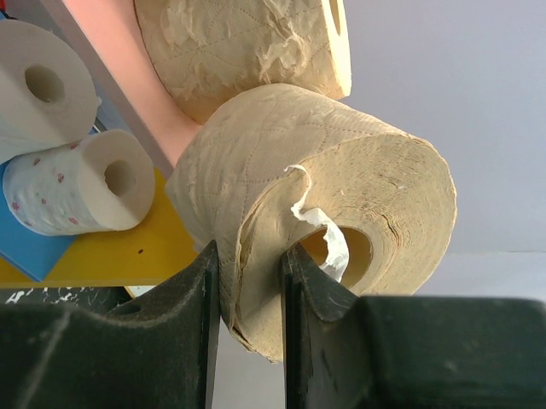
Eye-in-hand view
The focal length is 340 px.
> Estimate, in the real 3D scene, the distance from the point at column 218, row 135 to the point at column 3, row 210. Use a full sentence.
distance from the point at column 218, row 135 to the point at column 3, row 210 is roughly 33.7 cm
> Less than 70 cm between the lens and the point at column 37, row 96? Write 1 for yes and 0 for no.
1
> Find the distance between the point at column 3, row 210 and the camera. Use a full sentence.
The z-distance from the camera to the point at column 3, row 210 is 35.3 cm.
